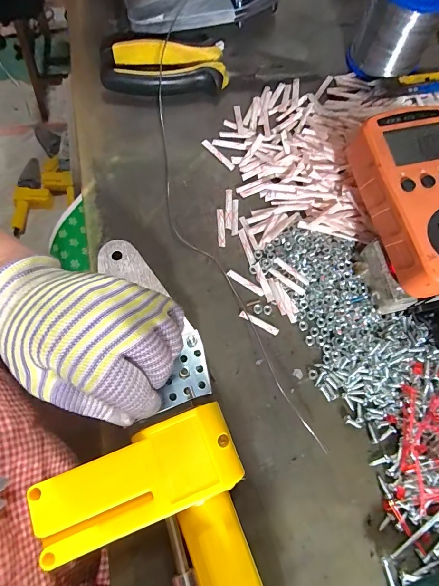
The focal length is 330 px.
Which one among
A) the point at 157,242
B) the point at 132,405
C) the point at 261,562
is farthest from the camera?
the point at 157,242

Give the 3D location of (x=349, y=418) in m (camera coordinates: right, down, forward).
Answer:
(0.094, 0.092, 0.238)

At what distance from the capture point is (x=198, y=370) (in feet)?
0.730

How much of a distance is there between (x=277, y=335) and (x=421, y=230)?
0.116 meters

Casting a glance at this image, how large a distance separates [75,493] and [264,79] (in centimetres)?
34.9

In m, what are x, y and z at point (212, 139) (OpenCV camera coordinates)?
(-0.006, -0.131, 0.296)

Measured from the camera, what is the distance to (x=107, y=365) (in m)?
0.161

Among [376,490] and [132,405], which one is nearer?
[132,405]

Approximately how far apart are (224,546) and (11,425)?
13.9 centimetres

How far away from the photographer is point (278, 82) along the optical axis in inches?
12.41

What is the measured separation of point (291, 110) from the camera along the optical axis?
30.7 centimetres

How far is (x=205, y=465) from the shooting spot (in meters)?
0.182

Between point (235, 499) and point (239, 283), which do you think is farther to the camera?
point (239, 283)

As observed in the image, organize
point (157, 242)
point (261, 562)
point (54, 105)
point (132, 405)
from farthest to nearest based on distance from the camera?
point (54, 105)
point (157, 242)
point (261, 562)
point (132, 405)

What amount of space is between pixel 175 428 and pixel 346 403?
0.130m

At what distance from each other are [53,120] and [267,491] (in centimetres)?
135.1

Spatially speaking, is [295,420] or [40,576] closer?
[40,576]

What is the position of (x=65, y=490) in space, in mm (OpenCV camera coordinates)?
(-84, 107, 175)

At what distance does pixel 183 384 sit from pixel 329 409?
110mm

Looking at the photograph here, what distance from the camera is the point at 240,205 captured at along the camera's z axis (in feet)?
0.931

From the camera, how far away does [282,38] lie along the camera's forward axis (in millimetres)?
331

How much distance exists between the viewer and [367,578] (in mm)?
213

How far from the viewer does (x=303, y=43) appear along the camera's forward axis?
0.329m
